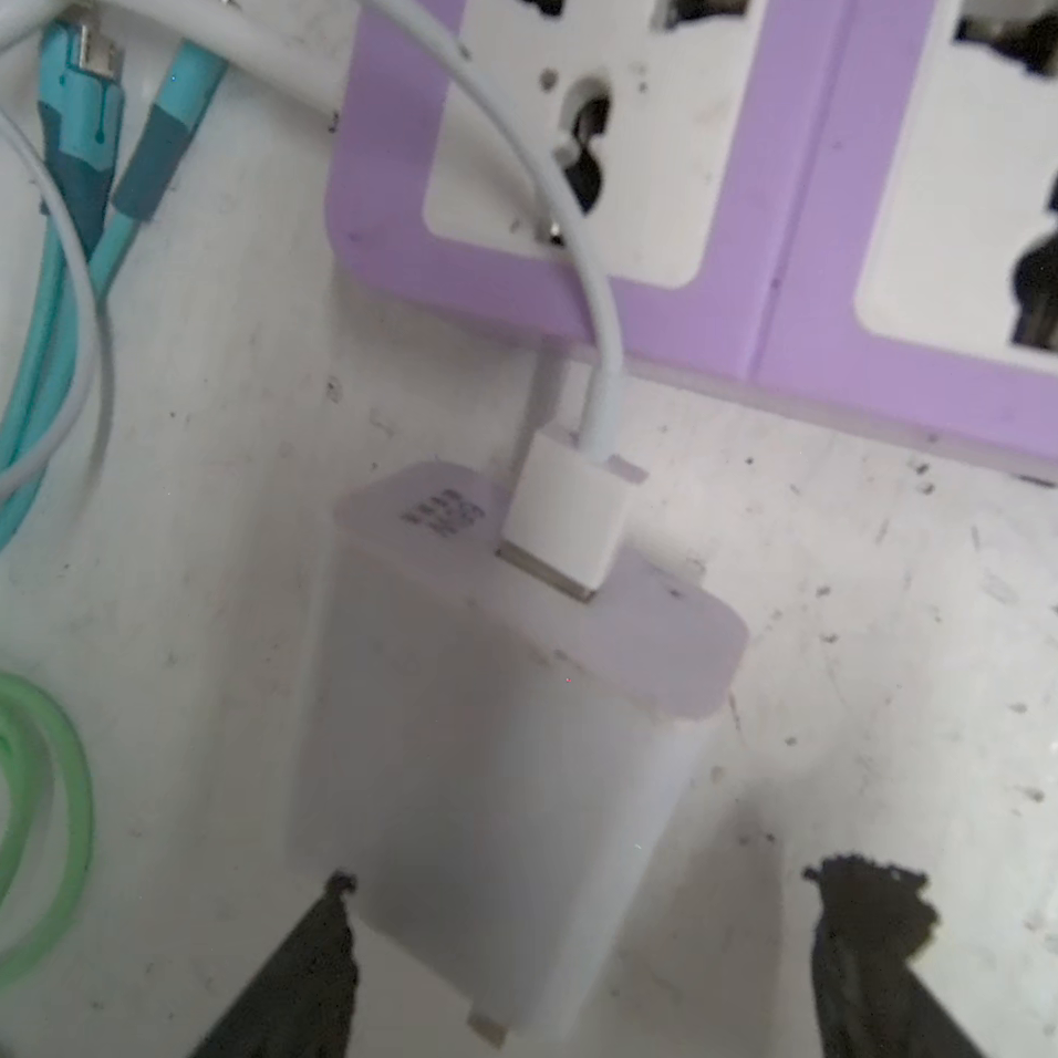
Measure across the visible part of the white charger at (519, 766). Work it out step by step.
Physical size ≈ 4.5 cm
Opposite edges: (310, 666), (660, 834)
Apparent size = sqrt((660 - 310)^2 + (834 - 666)^2) = 388 px
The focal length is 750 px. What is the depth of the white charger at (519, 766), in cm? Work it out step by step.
Distance from the camera = focal length * physical size / apparent size = 750 * 4.5 / 388 = 8.7 cm
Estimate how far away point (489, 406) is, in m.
0.120
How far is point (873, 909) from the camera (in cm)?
9.1
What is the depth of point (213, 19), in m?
0.114
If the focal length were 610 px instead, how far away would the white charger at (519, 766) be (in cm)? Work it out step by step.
Distance from the camera = focal length * physical size / apparent size = 610 * 4.5 / 388 = 7.1 cm
